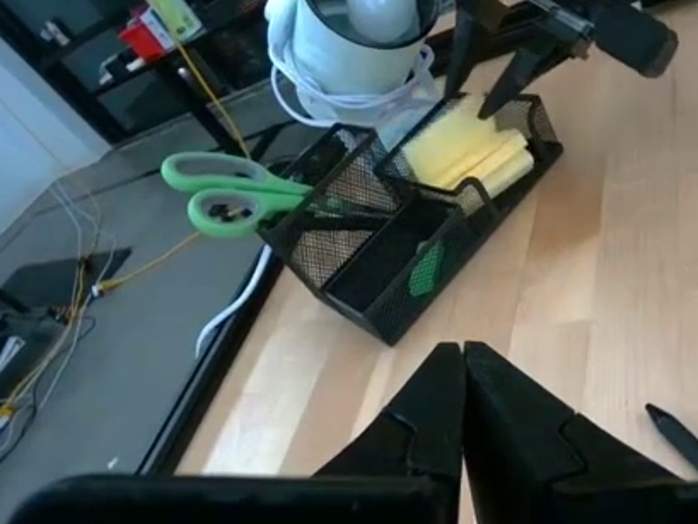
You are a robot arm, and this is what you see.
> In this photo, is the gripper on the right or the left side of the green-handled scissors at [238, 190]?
Right
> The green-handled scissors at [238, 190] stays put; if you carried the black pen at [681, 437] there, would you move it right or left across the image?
Left
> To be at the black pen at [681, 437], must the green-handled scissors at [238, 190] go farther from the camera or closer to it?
Closer
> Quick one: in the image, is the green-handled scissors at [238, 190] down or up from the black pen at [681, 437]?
Up
